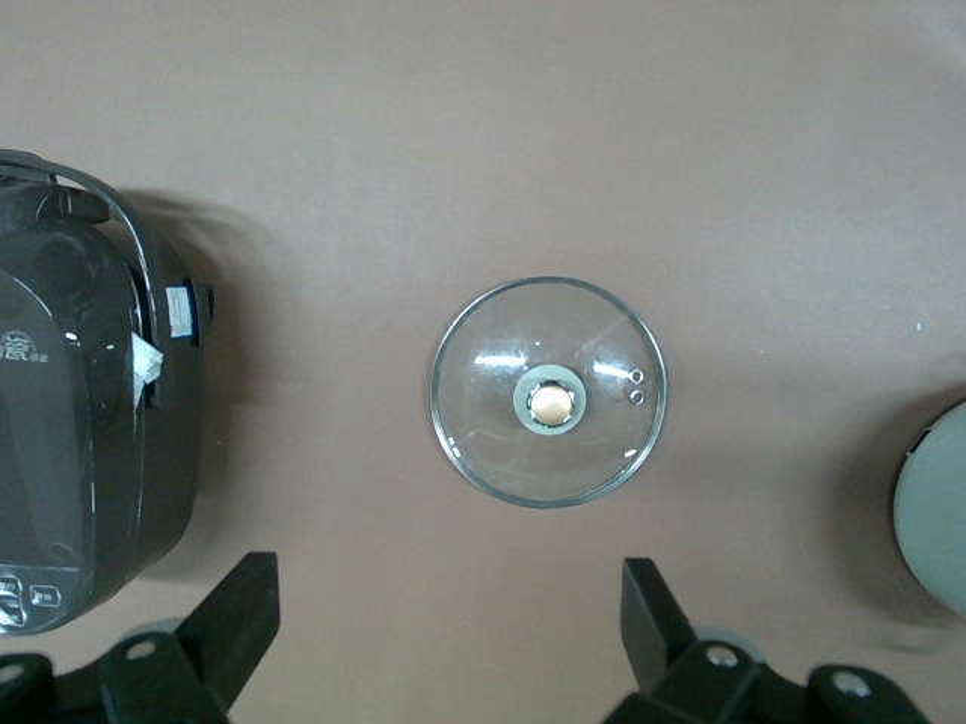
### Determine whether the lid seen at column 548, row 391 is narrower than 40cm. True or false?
true

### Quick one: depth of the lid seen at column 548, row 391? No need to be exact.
54cm

